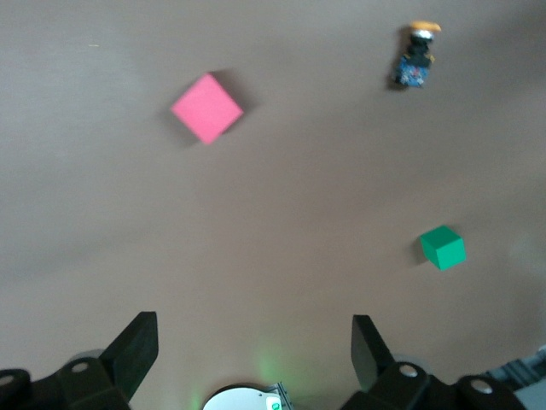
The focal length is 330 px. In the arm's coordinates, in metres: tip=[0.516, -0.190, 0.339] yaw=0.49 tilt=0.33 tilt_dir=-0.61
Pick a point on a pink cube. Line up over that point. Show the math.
Pink cube: pixel (207, 110)
Spot straight below the gripper: (230, 163)
Error right in the picture ≈ -0.024 m
Error up in the picture ≈ 0.082 m
Picture right, in the arm's axes = (cos(yaw), sin(yaw)) = (cos(0.49), sin(0.49)) = (0.882, 0.471)
Picture up, in the arm's axes = (-sin(yaw), cos(yaw)) = (-0.471, 0.882)
Move = error right × picture right + error up × picture up = -0.024 × (0.882, 0.471) + 0.082 × (-0.471, 0.882) = (-0.060, 0.061) m
Target = tip + move = (0.516, -0.190) + (-0.060, 0.061) = (0.456, -0.129) m
Length of the move = √((-0.060)² + 0.061²) = 0.086 m
Lined up already (within 0.02 m)? 0.086 ≥ 0.02, so no
